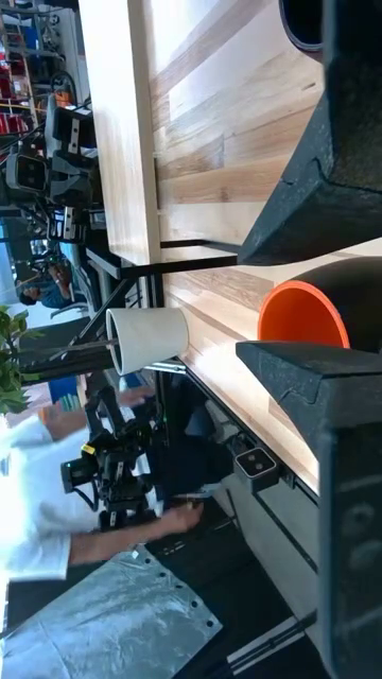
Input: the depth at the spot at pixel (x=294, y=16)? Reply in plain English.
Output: 176 mm, roughly.
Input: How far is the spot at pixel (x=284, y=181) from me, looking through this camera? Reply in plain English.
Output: About 71 mm from the camera.
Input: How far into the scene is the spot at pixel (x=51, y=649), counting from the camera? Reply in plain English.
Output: I'd estimate 1056 mm.
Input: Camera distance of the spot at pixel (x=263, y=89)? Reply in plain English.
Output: Somewhere near 355 mm.
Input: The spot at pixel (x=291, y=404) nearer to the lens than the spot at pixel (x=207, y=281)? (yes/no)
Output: Yes.
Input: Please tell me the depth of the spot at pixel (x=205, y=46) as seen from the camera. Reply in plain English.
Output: I'd say 438 mm.
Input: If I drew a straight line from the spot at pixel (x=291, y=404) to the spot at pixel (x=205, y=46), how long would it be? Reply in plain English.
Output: Roughly 532 mm.
